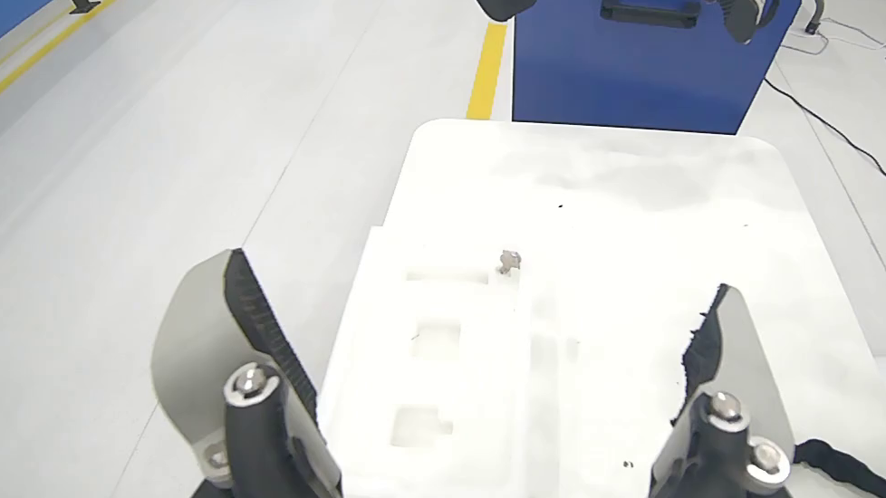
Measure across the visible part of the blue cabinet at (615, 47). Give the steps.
True size ≈ 40.2 cm
Endpoints: (514, 41), (773, 57)
Apparent size = √((773 - 514)² + (57 - 41)²) = 259 px
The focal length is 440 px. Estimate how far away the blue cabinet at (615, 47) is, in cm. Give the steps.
Distance from the camera = focal length · true size / apparent size = 440 · 40.2 / 259 = 68.3 cm
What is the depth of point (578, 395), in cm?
45.1
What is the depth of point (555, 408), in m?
0.443
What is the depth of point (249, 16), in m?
2.302
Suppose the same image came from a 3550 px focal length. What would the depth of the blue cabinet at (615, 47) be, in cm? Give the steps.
Distance from the camera = focal length · true size / apparent size = 3550 · 40.2 / 259 = 551.0 cm
